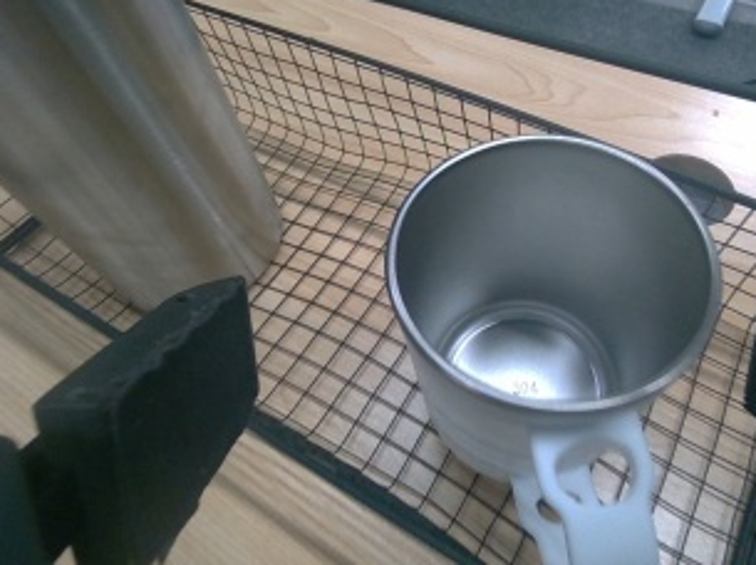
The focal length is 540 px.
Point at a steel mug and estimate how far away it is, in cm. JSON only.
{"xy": [556, 306], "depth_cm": 22.0}
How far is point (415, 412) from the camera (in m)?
0.223
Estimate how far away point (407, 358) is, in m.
0.236
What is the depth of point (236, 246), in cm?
24.4
